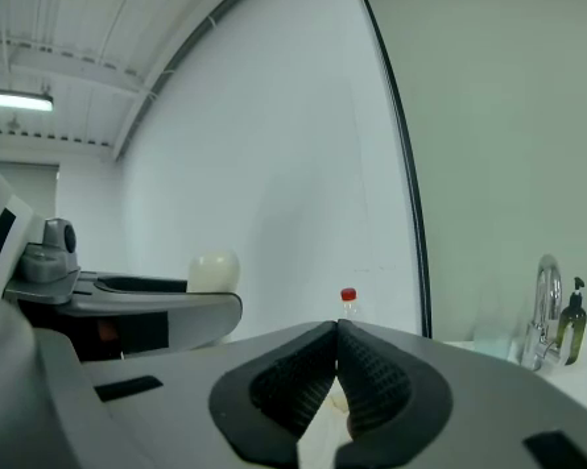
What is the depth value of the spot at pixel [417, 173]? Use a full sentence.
In camera coordinates, the spot at pixel [417, 173] has a depth of 0.54 meters.
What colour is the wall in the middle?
White
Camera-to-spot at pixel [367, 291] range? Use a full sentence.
The camera sees the spot at pixel [367, 291] at a depth of 0.51 meters.
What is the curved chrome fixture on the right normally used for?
It is a faucet, used for dispensing water.
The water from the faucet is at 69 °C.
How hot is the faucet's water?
The faucet's water is at 69 °C.
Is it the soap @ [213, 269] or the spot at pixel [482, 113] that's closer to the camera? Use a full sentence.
For the soap @ [213, 269] versus the spot at pixel [482, 113], closer to the camera is the soap @ [213, 269].
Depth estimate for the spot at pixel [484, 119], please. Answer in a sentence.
The distance from the camera to the spot at pixel [484, 119] comes out to 0.39 meters.
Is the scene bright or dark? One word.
Bright
